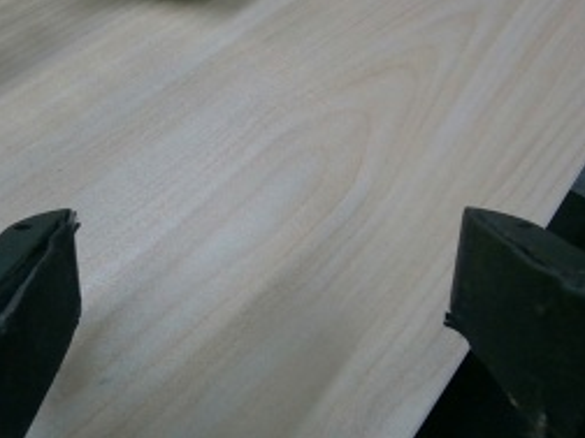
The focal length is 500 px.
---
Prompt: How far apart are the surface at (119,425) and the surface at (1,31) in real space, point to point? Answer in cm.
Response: 11.6 centimetres

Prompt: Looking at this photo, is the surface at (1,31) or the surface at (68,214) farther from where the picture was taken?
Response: the surface at (1,31)

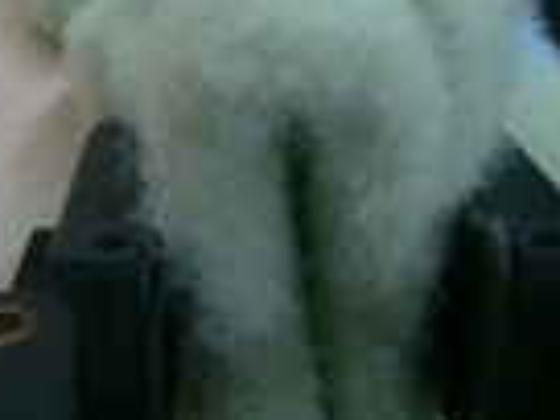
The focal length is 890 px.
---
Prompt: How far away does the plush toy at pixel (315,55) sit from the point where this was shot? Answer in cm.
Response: 7.0 centimetres

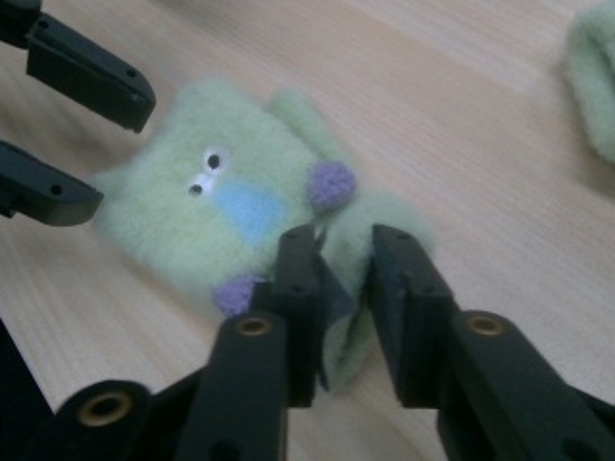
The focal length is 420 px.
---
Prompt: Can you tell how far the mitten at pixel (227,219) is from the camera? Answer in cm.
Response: 11.0 centimetres

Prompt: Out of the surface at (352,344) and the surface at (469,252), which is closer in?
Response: the surface at (352,344)

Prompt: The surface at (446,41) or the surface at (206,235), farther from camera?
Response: the surface at (446,41)

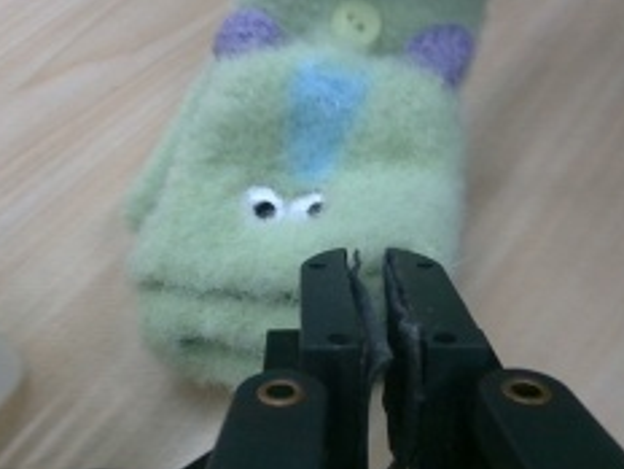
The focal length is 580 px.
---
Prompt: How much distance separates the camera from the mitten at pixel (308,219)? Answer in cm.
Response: 10.2 centimetres

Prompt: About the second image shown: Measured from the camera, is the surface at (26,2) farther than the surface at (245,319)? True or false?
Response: true

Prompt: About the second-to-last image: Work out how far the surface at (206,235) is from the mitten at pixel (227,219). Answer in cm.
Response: 0.7 centimetres

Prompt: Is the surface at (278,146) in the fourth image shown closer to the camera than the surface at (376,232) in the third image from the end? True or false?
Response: false

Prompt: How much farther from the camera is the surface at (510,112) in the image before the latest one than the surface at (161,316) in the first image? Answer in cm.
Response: 3.6 centimetres

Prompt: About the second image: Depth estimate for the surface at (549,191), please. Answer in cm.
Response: 8.1 centimetres

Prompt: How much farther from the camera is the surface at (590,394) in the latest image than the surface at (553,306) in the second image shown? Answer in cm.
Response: 6.0 centimetres

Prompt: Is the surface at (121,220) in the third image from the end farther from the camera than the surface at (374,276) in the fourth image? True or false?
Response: false

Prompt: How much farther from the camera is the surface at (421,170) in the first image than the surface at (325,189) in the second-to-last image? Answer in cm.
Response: 5.0 centimetres

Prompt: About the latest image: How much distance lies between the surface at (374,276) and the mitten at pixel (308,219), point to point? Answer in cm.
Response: 1.6 centimetres

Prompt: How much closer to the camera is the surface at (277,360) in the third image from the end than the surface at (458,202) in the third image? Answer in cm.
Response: 5.6 centimetres

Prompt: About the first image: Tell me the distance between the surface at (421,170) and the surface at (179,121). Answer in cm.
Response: 7.1 centimetres

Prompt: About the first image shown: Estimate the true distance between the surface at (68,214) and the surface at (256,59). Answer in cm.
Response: 9.1 centimetres

